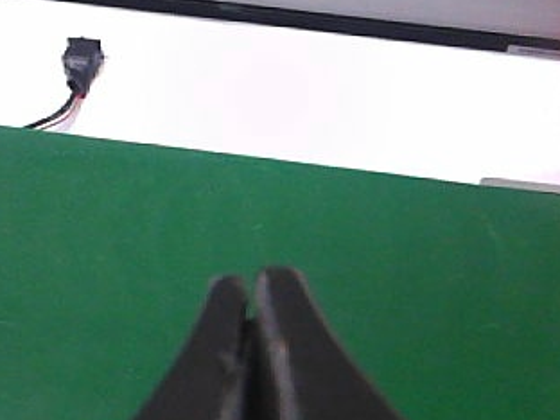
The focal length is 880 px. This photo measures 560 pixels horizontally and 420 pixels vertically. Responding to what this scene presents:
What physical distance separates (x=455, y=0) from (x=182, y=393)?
483 millimetres

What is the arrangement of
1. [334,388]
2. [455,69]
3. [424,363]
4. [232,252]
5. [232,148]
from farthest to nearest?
[455,69]
[232,148]
[232,252]
[424,363]
[334,388]

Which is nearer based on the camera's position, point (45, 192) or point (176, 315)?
point (176, 315)

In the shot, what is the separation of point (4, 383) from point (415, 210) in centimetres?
17.5

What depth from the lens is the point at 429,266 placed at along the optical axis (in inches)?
14.14

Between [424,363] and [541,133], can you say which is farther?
[541,133]

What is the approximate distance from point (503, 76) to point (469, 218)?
0.19m

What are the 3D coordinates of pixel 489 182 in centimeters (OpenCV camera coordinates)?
(9.0, -1.2, 38.7)

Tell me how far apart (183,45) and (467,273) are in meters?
0.26

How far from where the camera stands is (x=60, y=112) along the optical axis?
49.6 centimetres

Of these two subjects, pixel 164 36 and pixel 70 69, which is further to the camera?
pixel 164 36

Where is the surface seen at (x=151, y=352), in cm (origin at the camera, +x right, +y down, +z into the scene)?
(-4.7, 5.2, 33.2)

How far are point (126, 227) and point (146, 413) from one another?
28.8cm

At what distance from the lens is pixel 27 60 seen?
533 mm

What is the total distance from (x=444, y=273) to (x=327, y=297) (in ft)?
0.16

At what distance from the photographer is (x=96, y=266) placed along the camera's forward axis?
0.35 m

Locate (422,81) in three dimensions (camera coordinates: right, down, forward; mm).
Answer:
(85, -77, 527)

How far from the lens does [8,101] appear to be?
510 millimetres

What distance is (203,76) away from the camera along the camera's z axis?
52.6cm

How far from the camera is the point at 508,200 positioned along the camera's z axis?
0.38 metres

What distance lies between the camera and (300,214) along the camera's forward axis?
372mm

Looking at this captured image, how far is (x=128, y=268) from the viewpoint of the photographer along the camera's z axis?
35.4 centimetres

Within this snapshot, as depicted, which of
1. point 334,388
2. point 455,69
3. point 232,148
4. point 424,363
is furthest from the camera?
point 455,69
